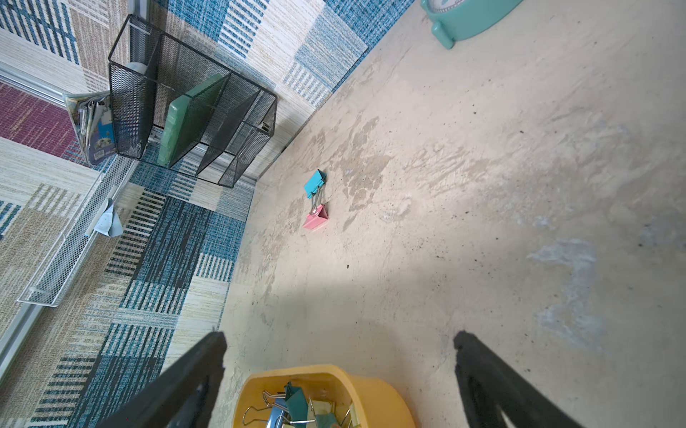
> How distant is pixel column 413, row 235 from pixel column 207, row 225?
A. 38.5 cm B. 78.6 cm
B. 78.6 cm
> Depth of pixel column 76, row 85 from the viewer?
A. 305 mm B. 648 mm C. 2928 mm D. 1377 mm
B. 648 mm
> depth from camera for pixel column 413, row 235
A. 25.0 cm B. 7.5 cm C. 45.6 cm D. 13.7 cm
A. 25.0 cm
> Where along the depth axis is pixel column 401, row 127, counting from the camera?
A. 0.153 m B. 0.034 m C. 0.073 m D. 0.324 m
D. 0.324 m
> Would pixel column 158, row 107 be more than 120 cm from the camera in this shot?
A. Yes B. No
B. No
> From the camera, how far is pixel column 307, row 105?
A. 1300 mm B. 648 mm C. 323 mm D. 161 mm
B. 648 mm
